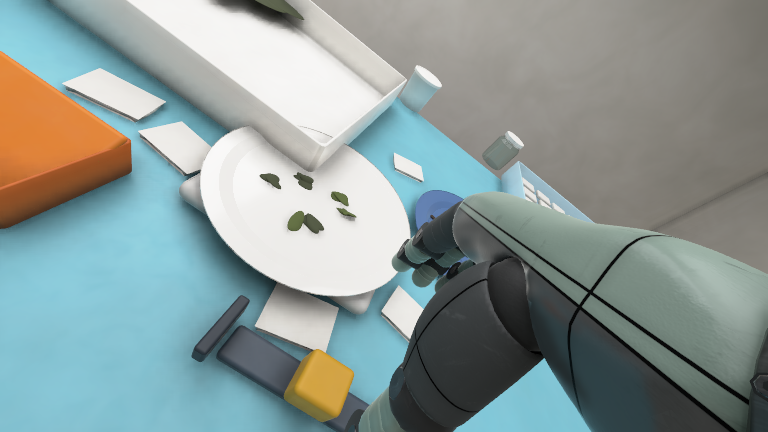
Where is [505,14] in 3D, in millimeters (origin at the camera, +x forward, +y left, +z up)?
(1894, -809, 1341)

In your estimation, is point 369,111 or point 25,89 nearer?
point 25,89

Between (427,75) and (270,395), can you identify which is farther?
(427,75)

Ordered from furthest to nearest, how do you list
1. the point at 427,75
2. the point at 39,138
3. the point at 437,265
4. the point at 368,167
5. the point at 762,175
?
1. the point at 762,175
2. the point at 427,75
3. the point at 368,167
4. the point at 39,138
5. the point at 437,265

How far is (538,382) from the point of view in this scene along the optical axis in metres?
0.497

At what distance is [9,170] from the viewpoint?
0.258 meters

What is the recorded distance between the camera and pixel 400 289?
1.459ft

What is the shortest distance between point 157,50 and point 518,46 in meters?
2.210

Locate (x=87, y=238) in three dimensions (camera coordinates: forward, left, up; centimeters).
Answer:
(27.8, 29.0, -2.2)

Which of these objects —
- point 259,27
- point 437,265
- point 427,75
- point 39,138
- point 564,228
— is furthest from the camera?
point 427,75

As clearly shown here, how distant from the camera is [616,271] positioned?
62mm

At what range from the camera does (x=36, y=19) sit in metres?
0.395

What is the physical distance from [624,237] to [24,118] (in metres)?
0.461

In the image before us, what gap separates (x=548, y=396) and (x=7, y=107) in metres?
0.794

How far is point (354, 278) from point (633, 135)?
258.9cm

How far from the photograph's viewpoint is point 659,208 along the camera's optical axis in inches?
89.93

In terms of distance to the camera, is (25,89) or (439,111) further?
(439,111)

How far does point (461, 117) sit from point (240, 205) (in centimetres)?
229.2

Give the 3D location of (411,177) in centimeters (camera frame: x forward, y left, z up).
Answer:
(68.5, -6.6, 9.3)

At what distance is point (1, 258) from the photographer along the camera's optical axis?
239 millimetres

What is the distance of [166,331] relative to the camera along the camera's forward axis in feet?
0.879

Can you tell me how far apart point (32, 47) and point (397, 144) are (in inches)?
24.58

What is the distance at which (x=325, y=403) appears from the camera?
25.5cm
